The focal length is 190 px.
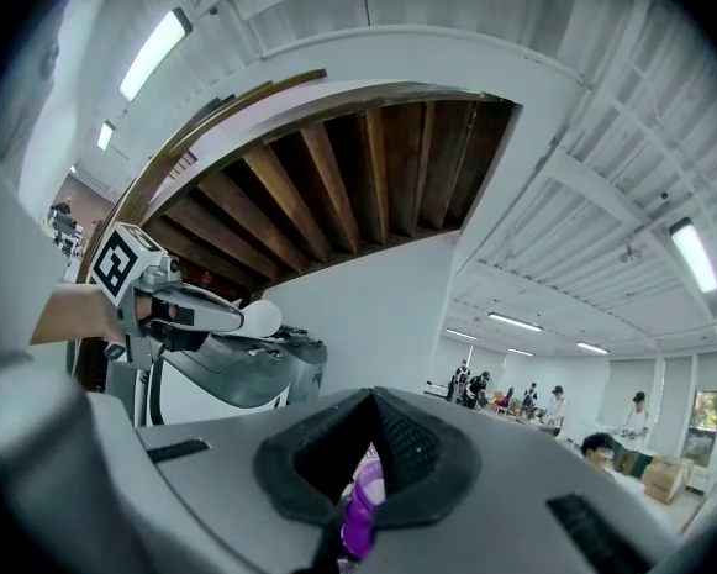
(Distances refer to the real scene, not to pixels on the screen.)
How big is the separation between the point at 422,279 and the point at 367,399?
5.556 ft

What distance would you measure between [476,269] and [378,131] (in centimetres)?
212.4

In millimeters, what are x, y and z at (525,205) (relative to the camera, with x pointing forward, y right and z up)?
(1125, 1339, 689)

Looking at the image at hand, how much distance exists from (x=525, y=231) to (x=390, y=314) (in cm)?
157.0

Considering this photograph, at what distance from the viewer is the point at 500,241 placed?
5.541 ft

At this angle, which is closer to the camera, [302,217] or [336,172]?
[336,172]

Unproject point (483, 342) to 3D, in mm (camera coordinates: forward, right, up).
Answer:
(4495, 3530, -1560)

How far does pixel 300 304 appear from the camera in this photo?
1.750 m

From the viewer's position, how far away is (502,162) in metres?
0.784

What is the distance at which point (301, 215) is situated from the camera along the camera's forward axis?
1.206m

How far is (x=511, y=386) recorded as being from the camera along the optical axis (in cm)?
382.5

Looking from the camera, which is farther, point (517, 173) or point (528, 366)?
point (528, 366)

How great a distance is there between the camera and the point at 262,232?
1199mm

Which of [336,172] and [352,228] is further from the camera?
[352,228]

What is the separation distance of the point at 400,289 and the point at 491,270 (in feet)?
4.979

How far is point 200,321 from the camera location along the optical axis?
17.7 cm

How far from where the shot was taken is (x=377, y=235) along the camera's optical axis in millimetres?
1589
